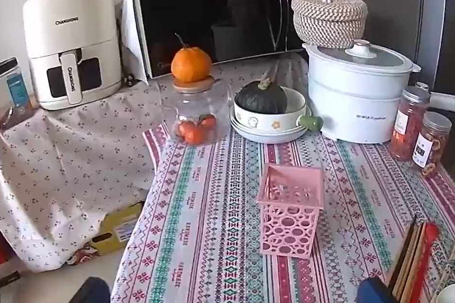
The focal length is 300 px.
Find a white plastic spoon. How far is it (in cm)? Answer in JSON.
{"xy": [450, 298], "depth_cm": 29.8}
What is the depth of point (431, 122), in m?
0.436
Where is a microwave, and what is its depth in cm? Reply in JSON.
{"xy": [227, 9], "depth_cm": 61.3}
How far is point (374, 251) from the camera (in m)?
0.388
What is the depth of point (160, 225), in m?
0.453
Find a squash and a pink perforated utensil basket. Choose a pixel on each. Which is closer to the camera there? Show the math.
Squash: at (263, 97), depth ≈ 56.4 cm
Pink perforated utensil basket: at (290, 227), depth ≈ 35.9 cm
Comparison: 35.9 < 56.4
Closer: pink perforated utensil basket
